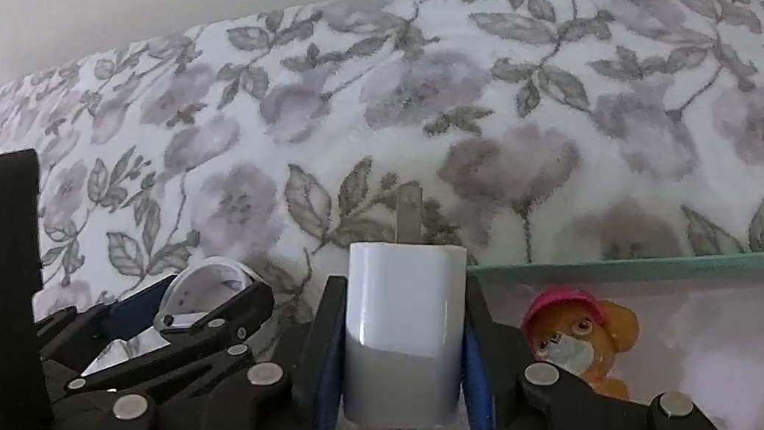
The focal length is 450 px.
Query: A robot must accept the correct claim about distance to the camera. Which does it accept: the white wall charger @ (401, 344) is nearer or the pink cap @ (560, 296) is nearer?
Result: the white wall charger is nearer
Query: To focus on the watch @ (213, 285) instead of the pink cap @ (560, 296), should a photographer set the lens nearer or farther?
Result: farther
Query: If you guide a person sharing the camera's view toward the pink cap @ (560, 296) by clock directions, with 12 straight ahead, is it closer to 3 o'clock or 9 o'clock?
Result: 3 o'clock
Query: With x counting up from the image's left edge, would assigning the watch @ (213, 285)'s x to the pink cap @ (560, 296) by mistake give an x that is too large or too small?
Result: too small
Query: If the arm must approach the watch @ (213, 285) from the side without crossing over the white wall charger @ (401, 344) in the image, should it come from the right or left?
Result: left
